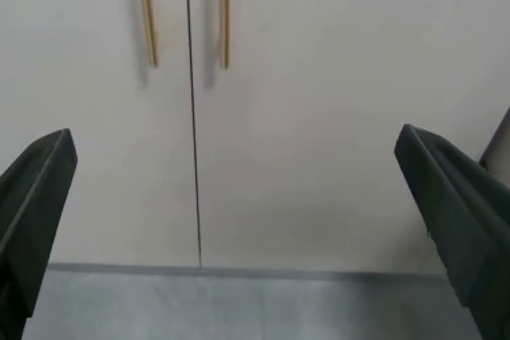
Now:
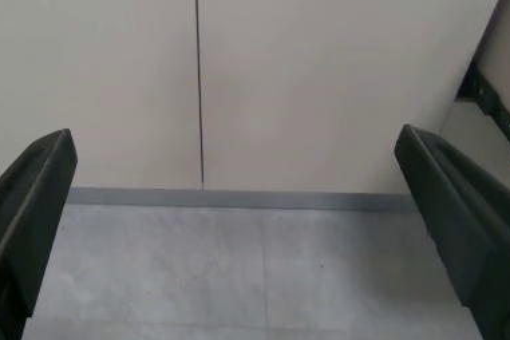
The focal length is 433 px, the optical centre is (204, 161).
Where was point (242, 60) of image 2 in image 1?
[241, 158]
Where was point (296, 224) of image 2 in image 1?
[296, 295]
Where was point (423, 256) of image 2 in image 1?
[428, 334]
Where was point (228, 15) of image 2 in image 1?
[226, 119]
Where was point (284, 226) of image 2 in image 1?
[284, 298]
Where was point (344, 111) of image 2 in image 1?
[348, 202]
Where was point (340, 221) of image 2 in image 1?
[343, 294]
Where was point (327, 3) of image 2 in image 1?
[331, 109]
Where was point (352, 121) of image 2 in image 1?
[356, 210]
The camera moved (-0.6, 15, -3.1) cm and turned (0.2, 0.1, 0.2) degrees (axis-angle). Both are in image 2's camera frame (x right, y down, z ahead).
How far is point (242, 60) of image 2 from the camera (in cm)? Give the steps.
Same point in image 1: (241, 158)
Lens distortion: small
With the camera's turn undone = (241, 158) rotated by (-0.2, -0.1, -0.2) degrees = (240, 159)
Disparity in y = 159 − 60 = 99 px
Pixels from centre = 159 − 161 = -2 px
Depth = (focal length × move down − pixels from centre × move ahead) ÷ disparity = (433 × 15 − (-2) × (-3.1)) ÷ 99 = (6495 − 6.2) ÷ 99 = 6488.8 ÷ 99 = 65.5 cm
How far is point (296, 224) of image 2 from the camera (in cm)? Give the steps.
Same point in image 1: (296, 295)
Lens distortion: small
With the camera's turn undone = (296, 295) rotated by (-0.2, -0.1, -0.2) degrees = (296, 296)
Disparity in y = 296 − 224 = 72 px
Pixels from centre = 296 − 161 = 135 px
Depth = (focal length × move down − pixels from centre × move ahead) ÷ disparity = (433 × 15 − 135 × (-3.1)) ÷ 72 = (6495 − (-418.5)) ÷ 72 = 6913.5 ÷ 72 = 96.0 cm
